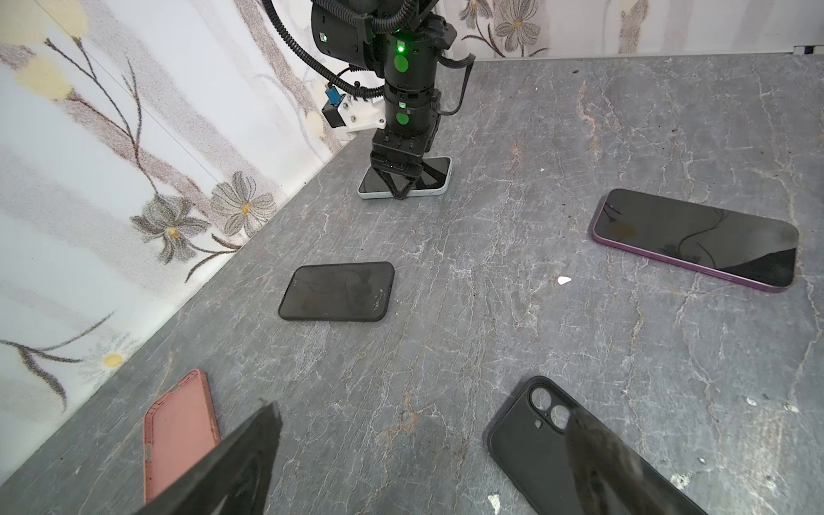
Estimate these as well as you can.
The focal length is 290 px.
Operator: If the gripper must move away from the purple-edged phone, should it shift left or right in this view?
Robot: Left.
Operator: If the purple-edged phone were removed, would the number of items to the right of the gripper, from the camera's view, go down?
Robot: Yes.
